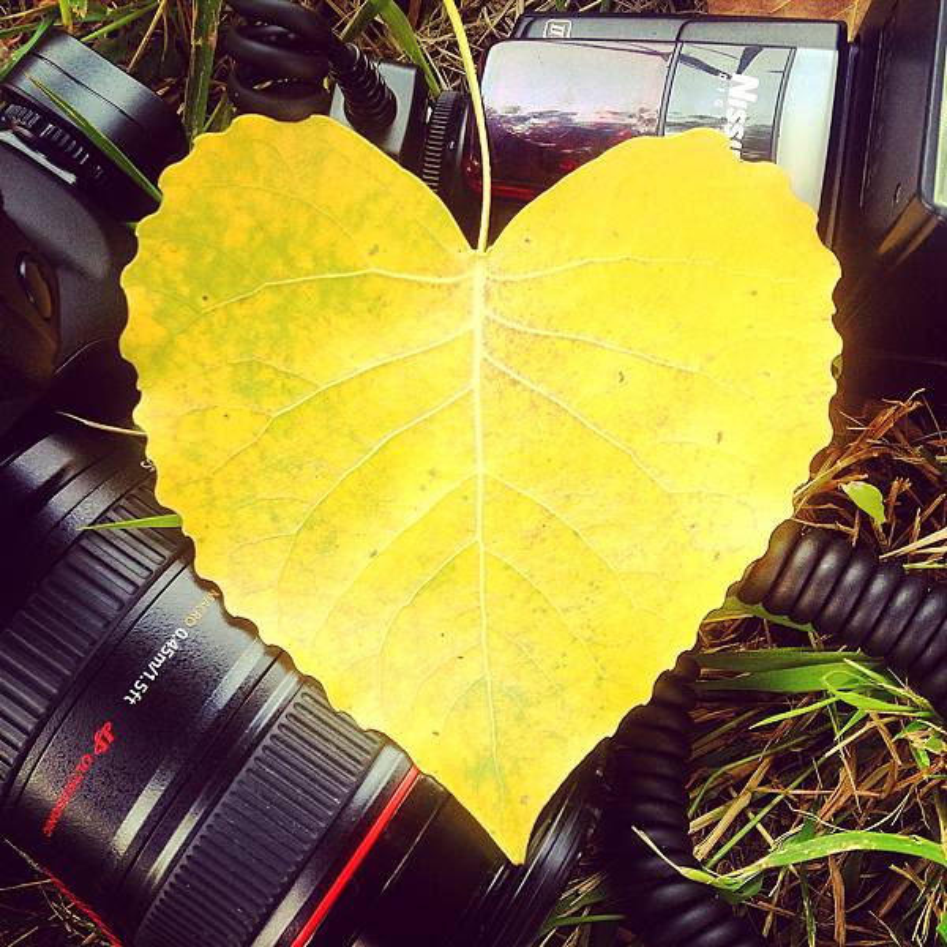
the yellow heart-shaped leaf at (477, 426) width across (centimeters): 10
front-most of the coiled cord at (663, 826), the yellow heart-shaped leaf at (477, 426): yellow heart-shaped leaf
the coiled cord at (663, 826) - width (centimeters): 2
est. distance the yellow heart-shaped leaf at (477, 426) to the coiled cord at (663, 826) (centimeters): 13
